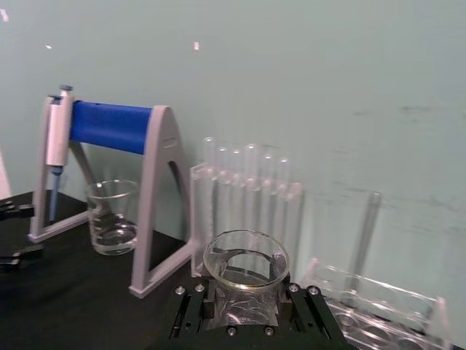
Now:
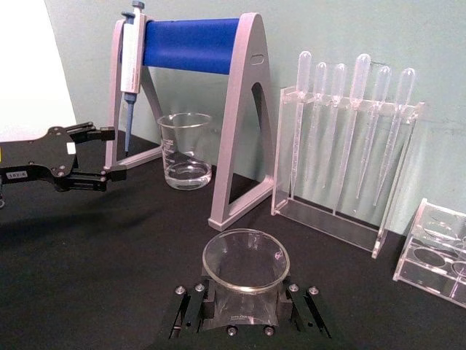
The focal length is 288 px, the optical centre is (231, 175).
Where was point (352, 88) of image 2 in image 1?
[245, 169]
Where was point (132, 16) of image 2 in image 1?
[59, 98]
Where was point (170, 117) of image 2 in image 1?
[99, 185]
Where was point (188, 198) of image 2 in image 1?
[114, 264]
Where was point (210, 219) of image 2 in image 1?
[130, 287]
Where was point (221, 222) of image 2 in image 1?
[142, 289]
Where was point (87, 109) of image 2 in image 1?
[19, 167]
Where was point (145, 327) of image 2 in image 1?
out of view
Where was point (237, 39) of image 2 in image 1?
[150, 127]
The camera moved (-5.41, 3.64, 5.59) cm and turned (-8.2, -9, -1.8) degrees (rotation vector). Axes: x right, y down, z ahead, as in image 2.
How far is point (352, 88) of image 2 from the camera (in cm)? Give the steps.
In image 1: (245, 169)
Lens distortion: small
Corrected for the turn = (245, 169) rotated by (8.2, 9, 1.8) degrees = (293, 128)
Shift in x = 293 - 352 = -59 px
Pixels from centre = 293 - 231 = 62 px
Depth = (focal length * move right - pixels from centre * move ahead) / shift = (288 * (-5.41) - 62 * 5.59) / (-59) = (-1558.08 - 346.58) / (-59) = -1904.66 / (-59) = 32.3 cm
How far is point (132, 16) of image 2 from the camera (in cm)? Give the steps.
In image 1: (59, 98)
Lens distortion: small
Corrected for the turn = (59, 98) rotated by (8.2, 9, 1.8) degrees = (112, 55)
Shift in y = 55 - 16 = 39 px
Pixels from centre = 55 - 175 = -120 px
Depth = (focal length * move down - pixels from centre * move ahead) / shift = (288 * 3.64 - (-120) * 5.59) / 39 = (1048.32 - (-670.8)) / 39 = 1719.12 / 39 = 44.1 cm
